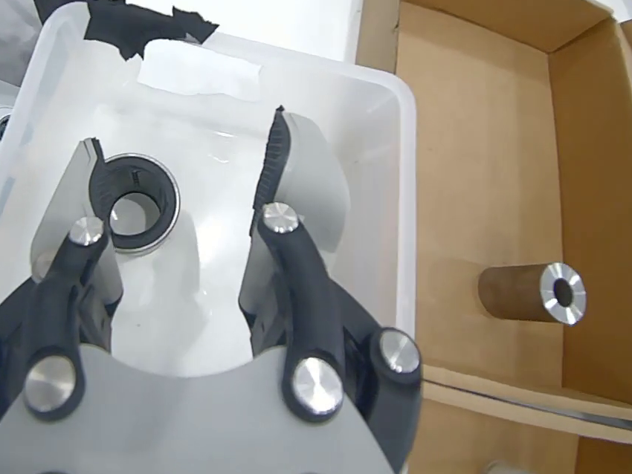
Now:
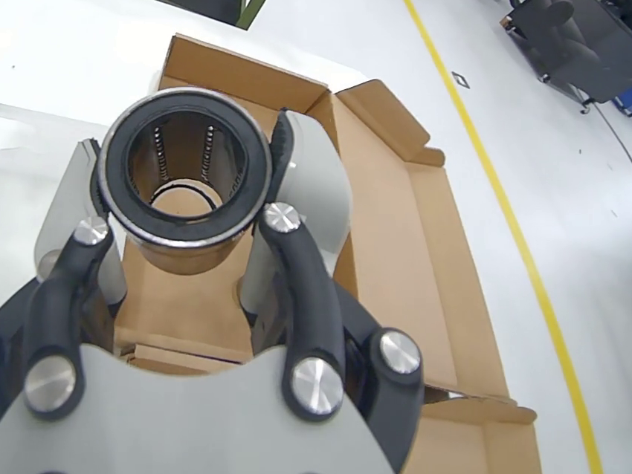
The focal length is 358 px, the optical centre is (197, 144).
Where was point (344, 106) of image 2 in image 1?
[627, 42]
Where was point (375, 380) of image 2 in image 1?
on the gripper
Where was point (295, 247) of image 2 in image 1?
on the gripper
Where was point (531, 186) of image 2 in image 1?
out of view
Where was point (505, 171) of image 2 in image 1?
out of view
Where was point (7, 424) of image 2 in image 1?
on the gripper
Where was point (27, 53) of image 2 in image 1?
out of view
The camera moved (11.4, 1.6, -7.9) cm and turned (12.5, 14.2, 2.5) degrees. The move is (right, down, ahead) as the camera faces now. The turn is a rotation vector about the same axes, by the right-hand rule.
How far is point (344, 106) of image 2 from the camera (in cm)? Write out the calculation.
Match in image 1: (627, 42)
Lens distortion: too large to triangulate
Depth ~ 46.3 cm
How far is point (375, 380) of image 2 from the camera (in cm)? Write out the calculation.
Match in image 1: it moves with the camera, so can't triangulate
Depth ~ 6.4 cm
